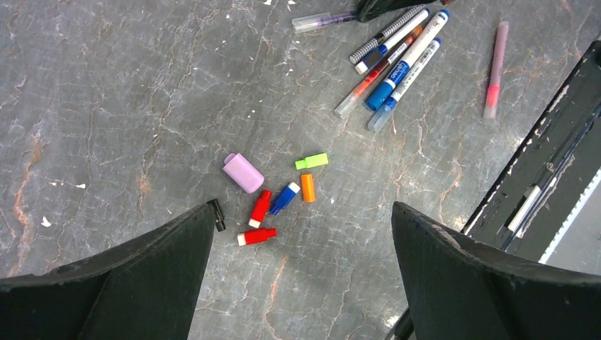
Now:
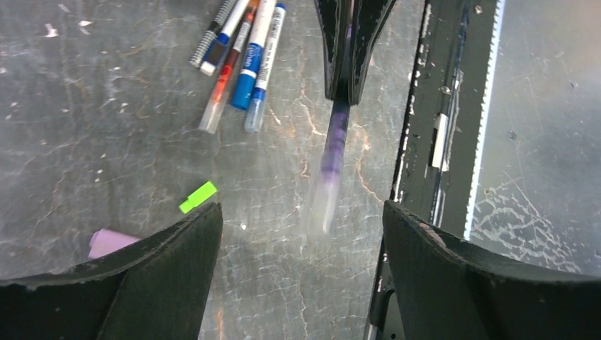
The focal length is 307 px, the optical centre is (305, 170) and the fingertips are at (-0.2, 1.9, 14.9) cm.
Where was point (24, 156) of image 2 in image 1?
[213, 80]
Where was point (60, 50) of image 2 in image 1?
[268, 15]
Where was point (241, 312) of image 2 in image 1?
[300, 267]
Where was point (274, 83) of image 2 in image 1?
[405, 99]
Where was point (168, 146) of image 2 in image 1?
[306, 114]
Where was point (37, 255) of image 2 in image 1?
[190, 151]
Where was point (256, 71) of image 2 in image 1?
[397, 84]
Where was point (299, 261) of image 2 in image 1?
[361, 250]
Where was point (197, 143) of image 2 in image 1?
[327, 120]
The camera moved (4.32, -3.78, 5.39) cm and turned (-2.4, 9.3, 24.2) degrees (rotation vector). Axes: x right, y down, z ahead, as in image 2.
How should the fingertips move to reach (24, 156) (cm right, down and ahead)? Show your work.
Match in image 1: (213, 80)
Lens distortion: small
Without the rotation = (213, 80) rotated by (2.4, -9.3, -24.2) degrees = (120, 120)
Parallax in x = 120 − 24 = 96 px
Pixels from centre = 120 − 305 = -185 px
Depth = (focal length × move right − pixels from centre × move ahead) / parallax = (307 × 4.32 − (-185) × 5.39) / 96 = (1326.24 − (-997.15)) / 96 = 2323.39 / 96 = 24.2 cm
Right of the camera ≈ -22.4 cm
Down from the camera ≈ -1.1 cm
From the fingertips = (right, down, depth) − fingertips = (-22.4, -1.1, 24.2) − (-0.2, 1.9, 14.9) = (-22.2, -3.0, 9.3) cm
Would closing now pinch that exact spot? no
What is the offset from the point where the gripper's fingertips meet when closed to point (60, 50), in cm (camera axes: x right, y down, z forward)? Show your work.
Match in image 1: (268, 15)
Lens distortion: small
Without the rotation = (268, 15) rotated by (2.4, -9.3, -24.2) degrees = (147, 32)
Parallax in x = 147 − 60 = 87 px
Pixels from centre = 147 − 305 = -158 px
Depth = (focal length × move right − pixels from centre × move ahead) / parallax = (307 × 4.32 − (-158) × 5.39) / 87 = (1326.24 − (-851.62)) / 87 = 2177.86 / 87 = 25.0 cm
Right of the camera ≈ -20.2 cm
Down from the camera ≈ -10.0 cm
From the fingertips = (right, down, depth) − fingertips = (-20.2, -10.0, 25.0) − (-0.2, 1.9, 14.9) = (-20.0, -11.9, 10.1) cm
Would closing now pinch that exact spot? no
